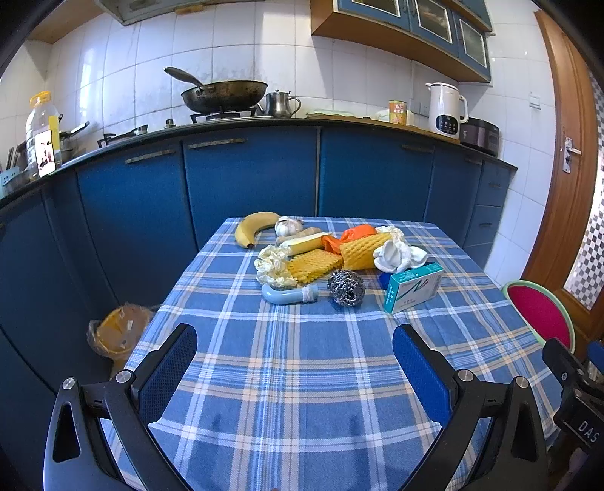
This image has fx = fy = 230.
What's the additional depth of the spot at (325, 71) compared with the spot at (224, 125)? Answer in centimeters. 37.0 centimetres
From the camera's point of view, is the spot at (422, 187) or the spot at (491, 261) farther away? the spot at (491, 261)
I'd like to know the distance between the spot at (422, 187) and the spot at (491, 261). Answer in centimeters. 93.5 centimetres
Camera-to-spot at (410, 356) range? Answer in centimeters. 8.6 centimetres
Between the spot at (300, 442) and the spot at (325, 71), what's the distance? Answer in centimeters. 132.5 centimetres
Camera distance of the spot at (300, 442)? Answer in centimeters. 14.2 centimetres
